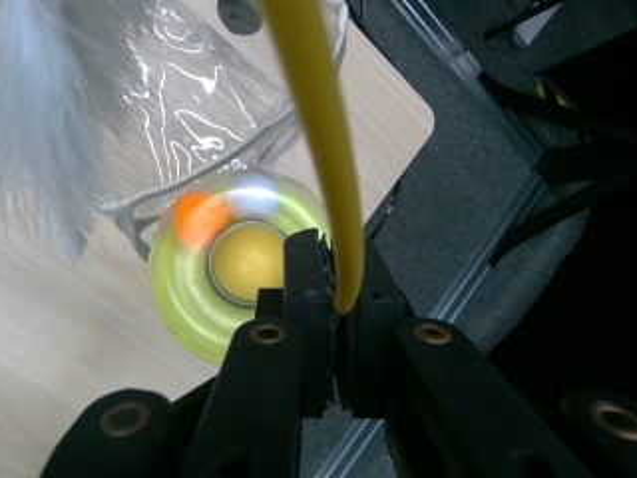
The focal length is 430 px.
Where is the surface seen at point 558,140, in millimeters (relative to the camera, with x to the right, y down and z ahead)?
(786, -324, 1479)

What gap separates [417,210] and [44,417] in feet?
3.558

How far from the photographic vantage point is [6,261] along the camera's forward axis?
0.366 meters

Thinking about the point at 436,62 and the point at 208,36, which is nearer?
the point at 208,36

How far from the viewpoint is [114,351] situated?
404mm

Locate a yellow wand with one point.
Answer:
(323, 150)

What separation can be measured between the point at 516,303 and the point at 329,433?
2.393 ft

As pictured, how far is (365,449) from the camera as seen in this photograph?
121.4cm

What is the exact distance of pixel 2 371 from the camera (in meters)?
0.368

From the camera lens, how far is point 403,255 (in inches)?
50.32

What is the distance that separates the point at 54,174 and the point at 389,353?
400 millimetres

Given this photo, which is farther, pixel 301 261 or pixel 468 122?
pixel 468 122

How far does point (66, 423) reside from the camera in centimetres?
39.0

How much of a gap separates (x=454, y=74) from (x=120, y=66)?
1140 millimetres

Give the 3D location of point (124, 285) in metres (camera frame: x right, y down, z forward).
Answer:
(-0.188, 0.045, 0.405)

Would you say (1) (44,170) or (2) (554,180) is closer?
(1) (44,170)

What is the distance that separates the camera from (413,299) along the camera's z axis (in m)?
1.295

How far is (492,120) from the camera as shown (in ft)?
4.514
